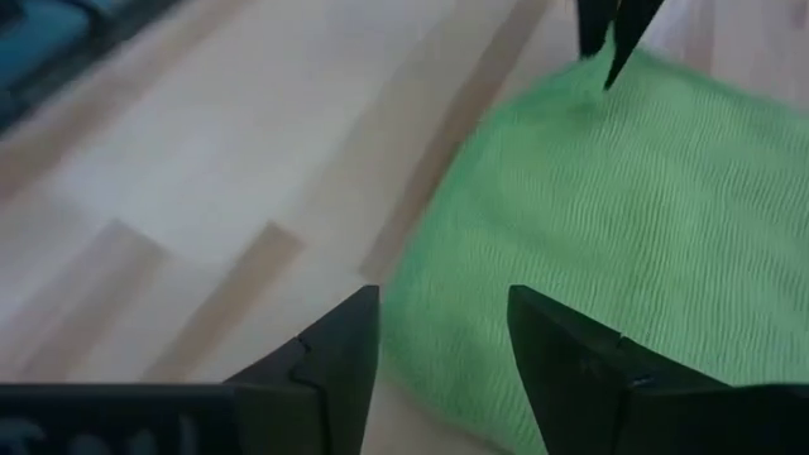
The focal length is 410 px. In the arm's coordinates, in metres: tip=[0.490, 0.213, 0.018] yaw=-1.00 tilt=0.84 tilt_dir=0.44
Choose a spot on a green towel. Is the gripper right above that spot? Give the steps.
Green towel: at (622, 200)
Where the gripper would land: (425, 323)
Offset right in the image ≈ 0.081 m
Offset up in the image ≈ 0.052 m
Image right, in the arm's axes = (cos(yaw), sin(yaw)) = (cos(-1.00), sin(-1.00)) = (0.540, -0.841)
Image up, in the arm's axes = (-sin(yaw), cos(yaw)) = (0.841, 0.540)
Move = offset right × image right + offset up × image up = 0.081 × (0.540, -0.841) + 0.052 × (0.841, 0.540) = (0.087, -0.040) m
New position = tip + move = (0.490, 0.213) + (0.087, -0.040) = (0.577, 0.173) m
Distance to move = √(0.087² + (-0.040)²) = 0.096 m
Lined up (within 0.02 m)? 0.096 ≥ 0.02, so no
